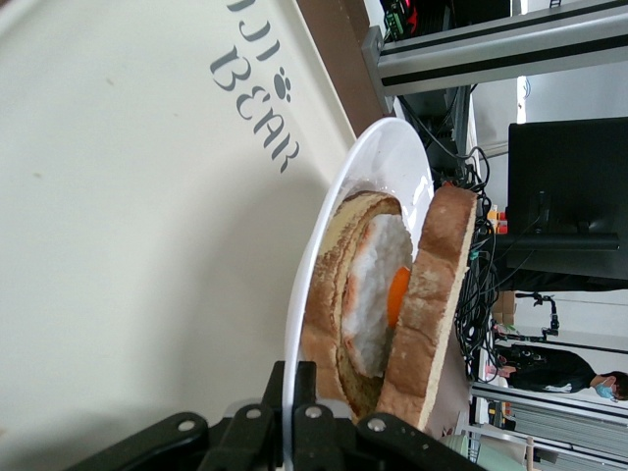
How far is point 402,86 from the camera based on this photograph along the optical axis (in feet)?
1.247

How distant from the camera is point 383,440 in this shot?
102 mm

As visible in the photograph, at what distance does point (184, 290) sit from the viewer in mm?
166

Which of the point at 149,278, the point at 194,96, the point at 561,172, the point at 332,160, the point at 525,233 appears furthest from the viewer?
the point at 525,233

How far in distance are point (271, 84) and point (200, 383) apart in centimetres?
16.6

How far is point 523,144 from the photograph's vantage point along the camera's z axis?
81.2 cm

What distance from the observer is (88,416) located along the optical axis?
5.05 inches

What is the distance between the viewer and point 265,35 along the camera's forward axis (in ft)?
0.713

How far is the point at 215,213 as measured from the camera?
18.3 centimetres

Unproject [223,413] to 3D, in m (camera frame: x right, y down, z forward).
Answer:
(-0.046, 0.086, 0.186)

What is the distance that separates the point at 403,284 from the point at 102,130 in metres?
0.151

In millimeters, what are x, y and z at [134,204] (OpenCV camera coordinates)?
(-70, -13, 144)

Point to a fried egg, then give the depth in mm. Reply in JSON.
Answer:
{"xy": [378, 293], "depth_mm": 194}

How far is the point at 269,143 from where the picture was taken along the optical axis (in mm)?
221

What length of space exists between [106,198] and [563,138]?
0.896m

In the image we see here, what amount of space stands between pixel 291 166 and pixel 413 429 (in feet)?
0.570

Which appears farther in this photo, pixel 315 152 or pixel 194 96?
pixel 315 152

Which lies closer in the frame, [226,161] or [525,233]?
[226,161]
